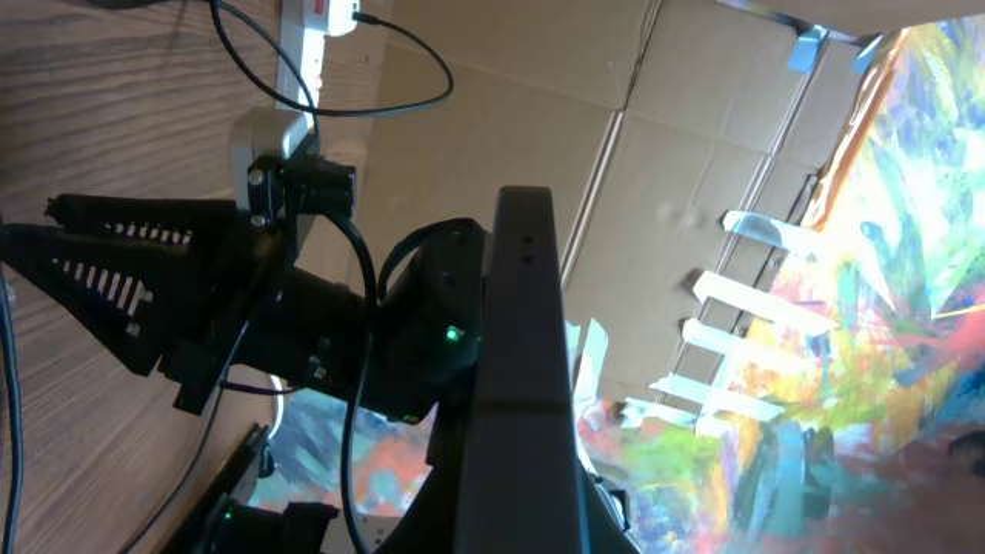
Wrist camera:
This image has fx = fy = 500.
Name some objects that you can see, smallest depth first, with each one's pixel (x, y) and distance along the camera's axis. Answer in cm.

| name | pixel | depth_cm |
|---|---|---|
| cardboard sheet | [585, 50] | 87.3 |
| blue tape piece | [805, 54] | 87.6 |
| cardboard sheet | [710, 68] | 88.5 |
| cardboard sheet | [822, 116] | 91.4 |
| cardboard sheet | [496, 131] | 92.3 |
| cardboard sheet | [665, 191] | 96.7 |
| white tape strip | [802, 242] | 100.1 |
| white tape strip | [741, 296] | 105.5 |
| white tape strip | [694, 333] | 108.8 |
| white tape strip | [594, 350] | 110.2 |
| white tape strip | [730, 367] | 112.5 |
| white tape strip | [699, 393] | 115.1 |
| white tape strip | [636, 410] | 116.8 |
| colorful painted backdrop | [870, 450] | 121.9 |

